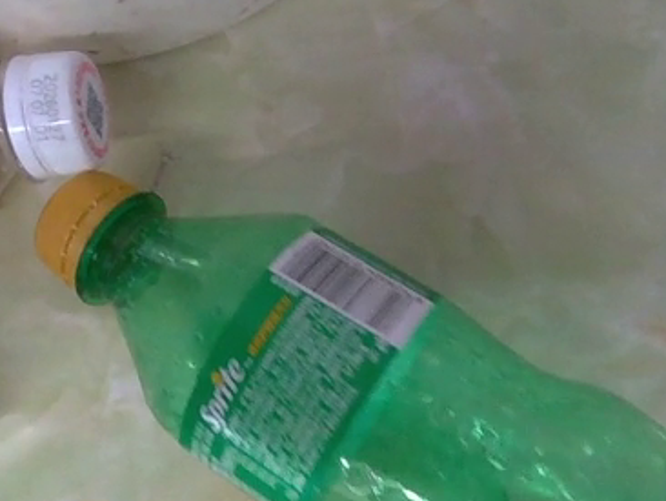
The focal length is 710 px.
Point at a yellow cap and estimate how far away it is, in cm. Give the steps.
Pixel: (88, 197)
Edges: (46, 265), (108, 173)
Span in pixels = √((108 - 46)² + (265 - 173)²) = 111 px
Actual span ≈ 2.8 cm
Distance = focal length · actual span / span in pixels = 710 · 2.8 / 111 = 17.9 cm
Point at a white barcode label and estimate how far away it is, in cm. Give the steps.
Pixel: (370, 297)
Edges: (288, 248), (418, 325)
Span in pixels = √((418 - 288)² + (325 - 248)²) = 151 px
Actual span ≈ 3.1 cm
Distance = focal length · actual span / span in pixels = 710 · 3.1 / 151 = 14.6 cm
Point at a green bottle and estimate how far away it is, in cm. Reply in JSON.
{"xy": [499, 485], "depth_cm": 13.1}
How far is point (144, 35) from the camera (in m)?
0.20
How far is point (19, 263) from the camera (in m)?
0.21
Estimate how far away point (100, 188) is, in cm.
17.3
